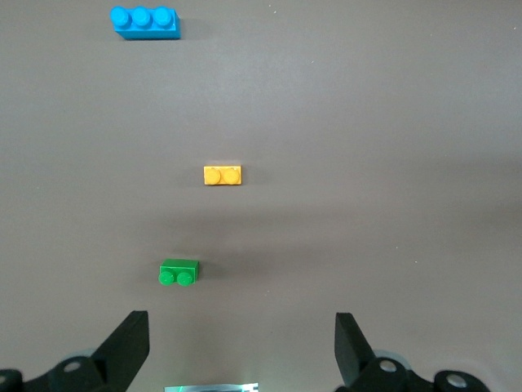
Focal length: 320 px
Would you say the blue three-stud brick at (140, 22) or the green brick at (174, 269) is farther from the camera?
The green brick
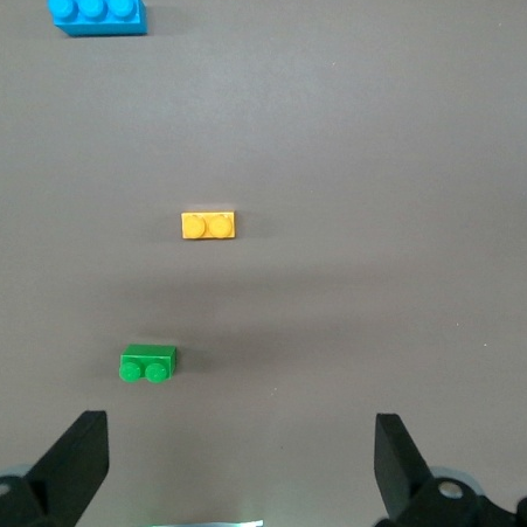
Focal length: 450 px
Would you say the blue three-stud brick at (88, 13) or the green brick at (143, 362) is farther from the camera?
The green brick
